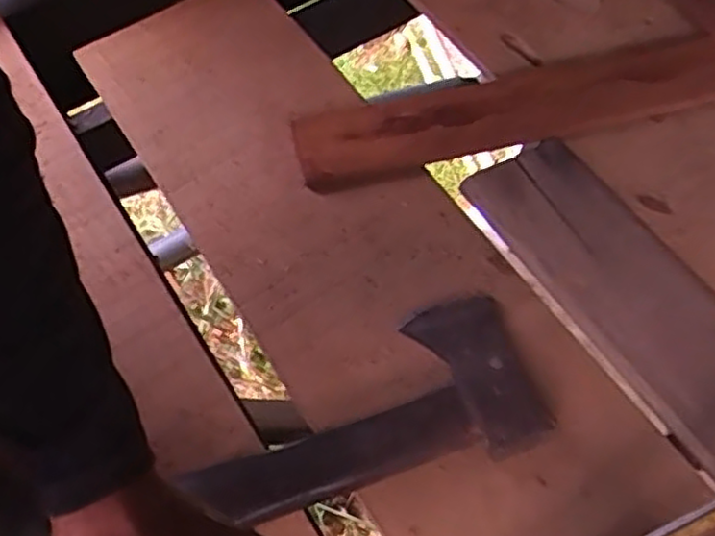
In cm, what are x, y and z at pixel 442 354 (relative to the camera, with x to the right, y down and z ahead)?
(6.0, 6.2, 51.7)

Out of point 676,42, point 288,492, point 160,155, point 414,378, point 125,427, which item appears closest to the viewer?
point 125,427

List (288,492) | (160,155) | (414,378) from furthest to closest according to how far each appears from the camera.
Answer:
(160,155), (414,378), (288,492)

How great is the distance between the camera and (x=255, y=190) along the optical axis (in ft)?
1.924

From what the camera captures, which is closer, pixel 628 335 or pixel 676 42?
pixel 628 335

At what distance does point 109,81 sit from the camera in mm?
646

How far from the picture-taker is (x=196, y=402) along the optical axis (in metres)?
0.497

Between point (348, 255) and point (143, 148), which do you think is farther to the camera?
point (143, 148)

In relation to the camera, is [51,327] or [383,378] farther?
[383,378]

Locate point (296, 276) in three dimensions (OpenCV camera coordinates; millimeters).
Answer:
(-46, 6, 535)

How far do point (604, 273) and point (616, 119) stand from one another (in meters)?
0.157

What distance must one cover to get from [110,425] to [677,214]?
47.4cm

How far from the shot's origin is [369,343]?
20.46 inches

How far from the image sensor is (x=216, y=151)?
60.3 centimetres

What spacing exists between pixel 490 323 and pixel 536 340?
1.61 inches

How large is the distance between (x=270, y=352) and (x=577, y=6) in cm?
46.1

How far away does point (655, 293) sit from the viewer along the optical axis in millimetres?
543

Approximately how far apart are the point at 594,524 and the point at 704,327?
0.166 metres

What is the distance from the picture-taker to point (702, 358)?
51.3 centimetres

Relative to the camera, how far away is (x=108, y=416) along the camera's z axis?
295mm

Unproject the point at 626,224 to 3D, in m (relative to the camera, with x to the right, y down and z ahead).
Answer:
(0.210, -0.034, 0.578)

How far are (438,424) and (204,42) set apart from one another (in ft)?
1.358

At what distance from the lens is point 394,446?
46.8cm
